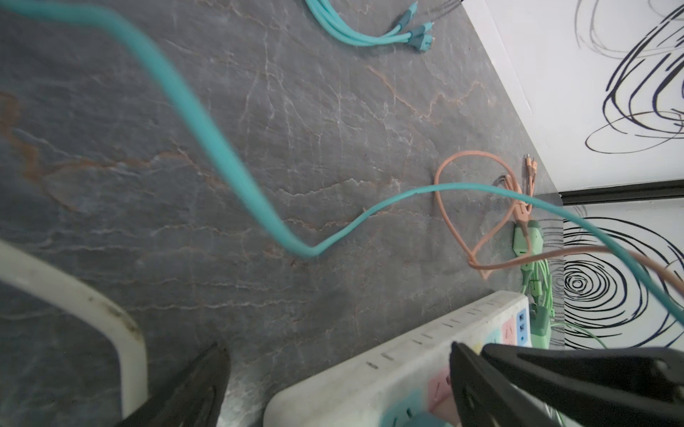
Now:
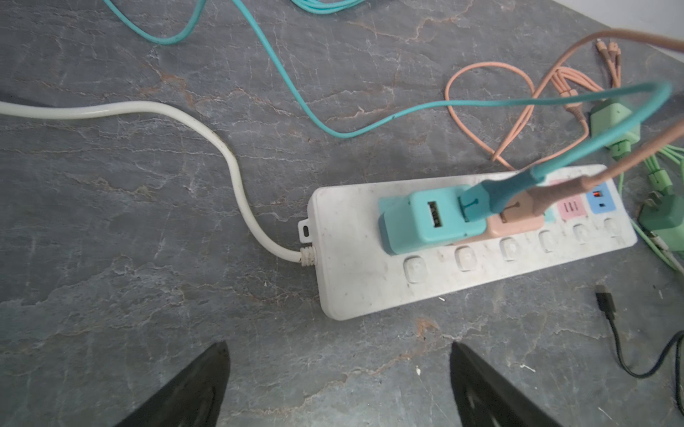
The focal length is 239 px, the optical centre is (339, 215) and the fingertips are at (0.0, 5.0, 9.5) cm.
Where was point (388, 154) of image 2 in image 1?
[383, 279]
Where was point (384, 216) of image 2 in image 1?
out of view
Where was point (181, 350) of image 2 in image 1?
out of view
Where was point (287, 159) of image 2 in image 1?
[254, 304]
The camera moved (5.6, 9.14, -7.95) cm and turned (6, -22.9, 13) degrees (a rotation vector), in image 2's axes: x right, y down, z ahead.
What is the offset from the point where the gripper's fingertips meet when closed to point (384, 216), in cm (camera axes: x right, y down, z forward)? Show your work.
Match in image 1: out of view, so can't triangulate
Estimated depth ≈ 14.7 cm
Right of the camera = (x - centre x) * depth / focal length = (384 - 339) * 14.7 / 239 = 2.8 cm
Down from the camera = (y - centre y) * depth / focal length = (216 - 215) * 14.7 / 239 = 0.1 cm
From the fingertips = (right, down, depth) - fingertips = (2.8, 0.1, 14.7) - (0.0, 5.0, 9.5) = (2.8, -4.9, 5.2) cm
Between the fingers? no
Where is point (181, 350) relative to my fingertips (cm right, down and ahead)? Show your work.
Match in image 1: out of view, so can't triangulate
Estimated depth ≈ 14.1 cm
Right of the camera ≈ -9.3 cm
Down from the camera ≈ 7.5 cm
From the fingertips = (right, down, depth) - fingertips = (-9.3, 7.5, 14.1) - (0.0, 5.0, 9.5) = (-9.3, 2.5, 4.6) cm
Between the fingers? no
